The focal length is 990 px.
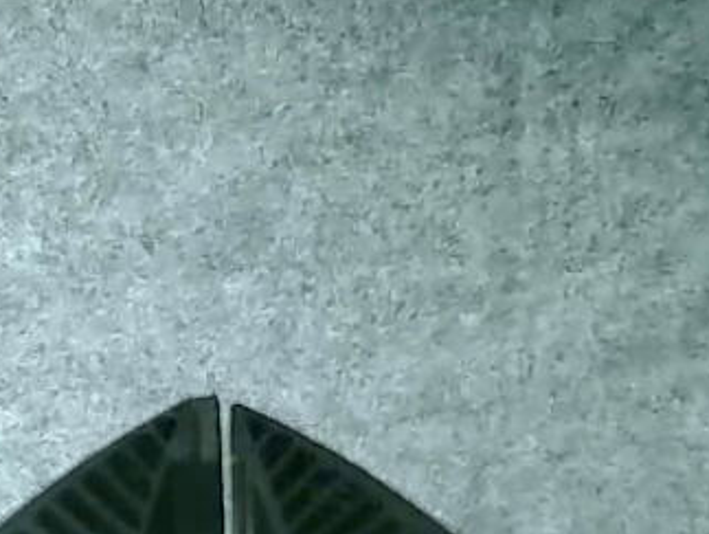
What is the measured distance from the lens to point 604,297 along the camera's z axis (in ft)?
0.74

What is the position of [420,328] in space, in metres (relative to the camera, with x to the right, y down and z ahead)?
(0.015, 0.014, 0.227)

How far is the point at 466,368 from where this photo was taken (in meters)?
0.23

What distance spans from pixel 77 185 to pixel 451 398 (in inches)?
3.87

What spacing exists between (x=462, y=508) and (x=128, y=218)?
10.5 centimetres

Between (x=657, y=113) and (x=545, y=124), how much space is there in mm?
23

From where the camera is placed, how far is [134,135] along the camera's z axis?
214mm

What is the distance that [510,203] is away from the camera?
0.22 metres

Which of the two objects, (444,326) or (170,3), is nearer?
(170,3)

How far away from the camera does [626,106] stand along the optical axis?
21.2cm

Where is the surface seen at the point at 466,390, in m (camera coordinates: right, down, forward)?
(0.026, 0.028, 0.231)

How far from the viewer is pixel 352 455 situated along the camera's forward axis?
237 millimetres

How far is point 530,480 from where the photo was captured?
0.24 metres

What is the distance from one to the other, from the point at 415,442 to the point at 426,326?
0.096ft

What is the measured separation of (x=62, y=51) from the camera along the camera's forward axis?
20.9 cm

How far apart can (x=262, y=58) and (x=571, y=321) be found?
0.09 m

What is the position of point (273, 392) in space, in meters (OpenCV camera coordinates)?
(-0.019, 0.029, 0.232)

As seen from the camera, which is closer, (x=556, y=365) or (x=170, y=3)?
(x=170, y=3)

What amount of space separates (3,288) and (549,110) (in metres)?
0.13

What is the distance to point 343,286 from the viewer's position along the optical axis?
0.22m
